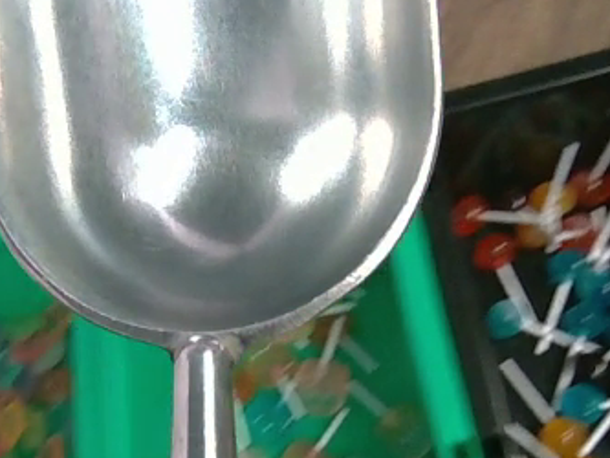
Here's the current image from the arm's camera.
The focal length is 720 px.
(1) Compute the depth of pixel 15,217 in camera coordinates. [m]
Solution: 0.110 m
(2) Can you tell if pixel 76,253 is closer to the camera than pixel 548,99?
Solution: yes
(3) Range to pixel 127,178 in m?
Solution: 0.118 m
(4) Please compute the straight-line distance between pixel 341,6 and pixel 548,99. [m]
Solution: 0.155 m
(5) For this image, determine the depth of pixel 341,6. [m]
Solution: 0.130 m
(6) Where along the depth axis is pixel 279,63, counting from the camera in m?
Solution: 0.127 m
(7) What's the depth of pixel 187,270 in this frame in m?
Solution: 0.112 m
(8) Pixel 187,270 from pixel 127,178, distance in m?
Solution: 0.020 m
